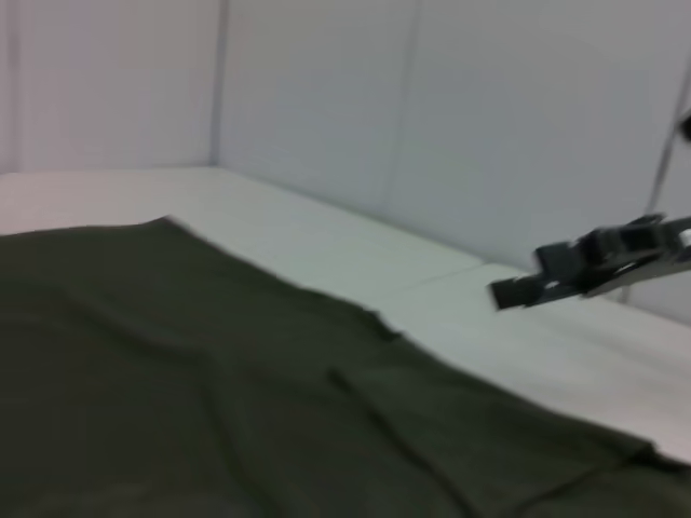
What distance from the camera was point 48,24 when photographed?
3.084 feet

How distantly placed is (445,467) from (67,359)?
27.9cm

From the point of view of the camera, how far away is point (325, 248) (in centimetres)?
87.2

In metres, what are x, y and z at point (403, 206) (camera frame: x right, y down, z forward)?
(0.104, -0.091, 1.047)

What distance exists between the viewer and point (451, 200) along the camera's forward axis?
3.255 feet

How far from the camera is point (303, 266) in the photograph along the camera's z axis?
0.787m

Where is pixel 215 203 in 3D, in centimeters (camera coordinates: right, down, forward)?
(-18.7, -9.1, 100.1)

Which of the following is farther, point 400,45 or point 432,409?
point 400,45

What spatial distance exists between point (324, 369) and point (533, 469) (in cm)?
17.5

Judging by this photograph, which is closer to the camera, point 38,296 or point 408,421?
point 408,421

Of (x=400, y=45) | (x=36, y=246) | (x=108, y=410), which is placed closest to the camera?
(x=108, y=410)

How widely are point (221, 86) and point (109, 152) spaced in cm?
25.9

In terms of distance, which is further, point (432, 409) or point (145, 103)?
point (145, 103)

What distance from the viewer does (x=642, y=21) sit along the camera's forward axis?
0.791m

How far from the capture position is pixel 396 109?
1.025m

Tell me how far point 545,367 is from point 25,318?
1.495 feet

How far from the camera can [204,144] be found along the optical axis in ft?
4.059

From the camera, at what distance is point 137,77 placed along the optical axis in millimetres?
1081

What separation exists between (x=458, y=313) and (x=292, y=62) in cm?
61.0

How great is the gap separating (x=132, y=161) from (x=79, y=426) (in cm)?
78.5

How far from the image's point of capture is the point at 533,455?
45.7cm

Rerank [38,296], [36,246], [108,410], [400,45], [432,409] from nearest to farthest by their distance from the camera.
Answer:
[108,410] < [432,409] < [38,296] < [36,246] < [400,45]

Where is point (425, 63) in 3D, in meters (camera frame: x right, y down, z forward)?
(0.130, -0.297, 0.979)
